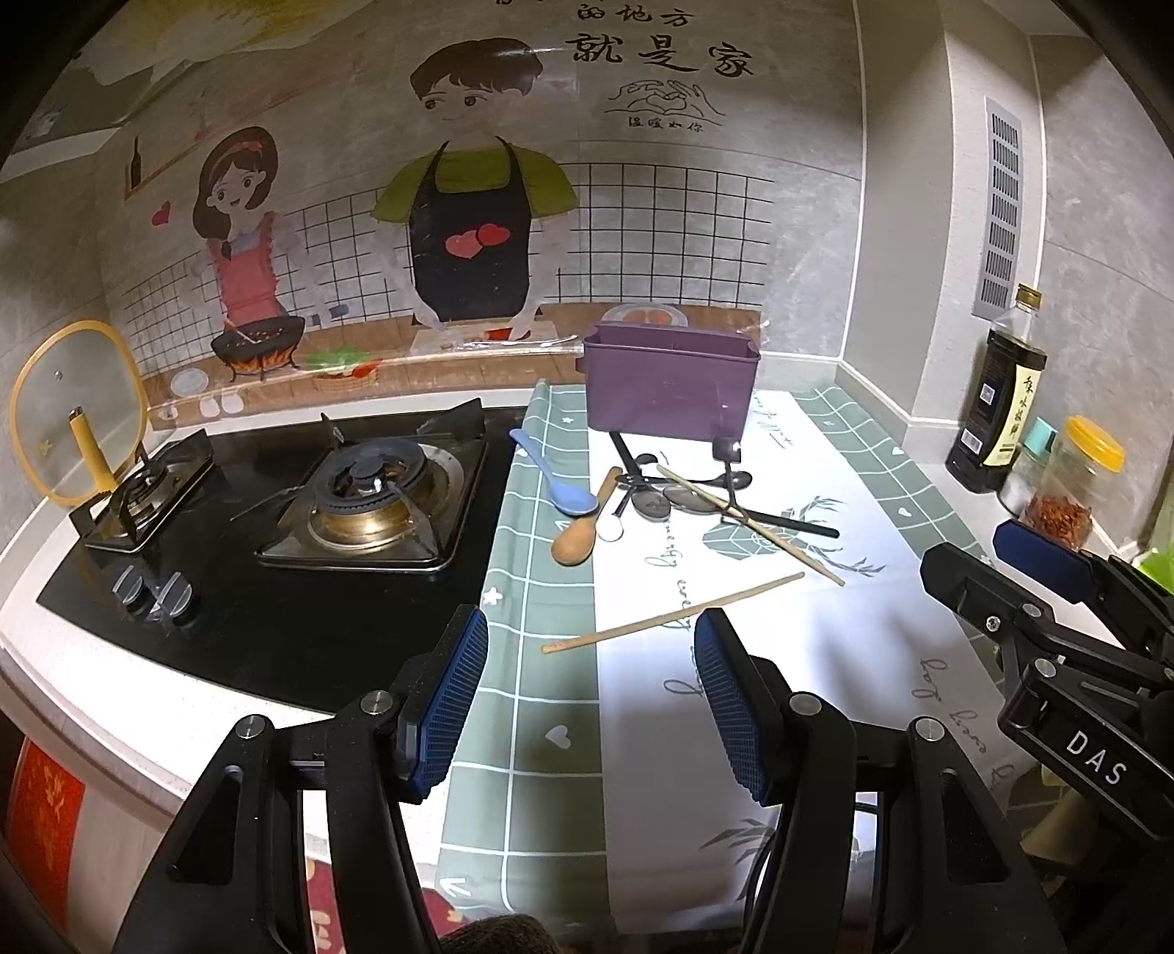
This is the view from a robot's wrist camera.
Question: Let me check the distance from the blue spoon located at (577,501) to the gas stove located at (417,528).
A: 28.1 centimeters
B: 57.0 centimeters
C: 13.8 centimeters
Answer: C

Question: Check whether the width of the purple utensil holder is under 40 centimeters.
A: Yes
B: No
Answer: A

Question: Which one is farther, camera-wise: the purple utensil holder or the gas stove located at (417,528)?
A: the purple utensil holder
B: the gas stove
Answer: A

Question: What's the as-the-crow-flies distance from the wooden spoon located at (572,544) to the purple utensil holder located at (654,379)?
A: 94.1 centimeters
B: 21.1 centimeters
C: 44.6 centimeters
Answer: B

